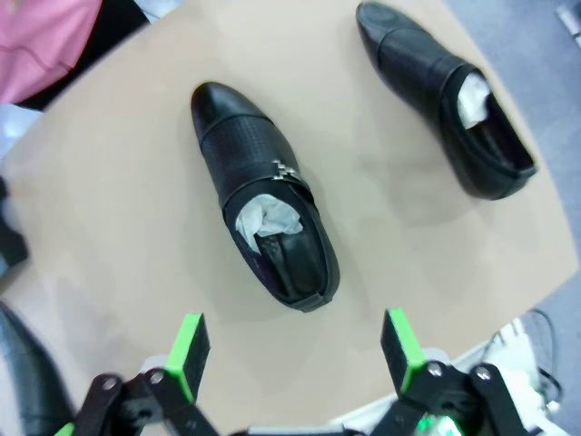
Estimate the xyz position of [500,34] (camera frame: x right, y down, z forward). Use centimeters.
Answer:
(99.3, -89.5, 114.8)

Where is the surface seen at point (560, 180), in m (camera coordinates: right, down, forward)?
(1.222, -0.200, 1.128)

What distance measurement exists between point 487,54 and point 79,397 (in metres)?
1.784

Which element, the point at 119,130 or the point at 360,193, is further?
the point at 119,130

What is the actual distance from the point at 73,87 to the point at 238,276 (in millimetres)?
385

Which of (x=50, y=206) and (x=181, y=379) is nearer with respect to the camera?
(x=181, y=379)

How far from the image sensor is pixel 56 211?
0.406 m

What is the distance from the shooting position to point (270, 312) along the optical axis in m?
0.372

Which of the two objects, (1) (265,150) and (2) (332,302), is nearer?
(1) (265,150)

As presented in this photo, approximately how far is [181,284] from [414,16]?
1.478 feet

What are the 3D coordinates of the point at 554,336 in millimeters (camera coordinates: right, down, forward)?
(1041, 442, 949)

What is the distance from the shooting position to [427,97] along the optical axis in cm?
28.8

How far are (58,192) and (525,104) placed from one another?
165.3 centimetres

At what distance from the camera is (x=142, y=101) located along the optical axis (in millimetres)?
387

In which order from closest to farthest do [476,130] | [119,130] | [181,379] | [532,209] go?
[181,379]
[476,130]
[532,209]
[119,130]

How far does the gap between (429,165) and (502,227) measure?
0.119 m

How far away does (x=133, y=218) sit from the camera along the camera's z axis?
0.390 metres

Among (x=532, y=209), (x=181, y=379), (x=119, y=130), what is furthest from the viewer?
(x=119, y=130)

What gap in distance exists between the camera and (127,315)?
39.4 cm

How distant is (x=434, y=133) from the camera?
0.347 m

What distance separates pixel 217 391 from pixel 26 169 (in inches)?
18.02

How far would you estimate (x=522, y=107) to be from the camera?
1.148 m

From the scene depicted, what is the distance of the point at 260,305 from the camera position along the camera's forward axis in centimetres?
37.3
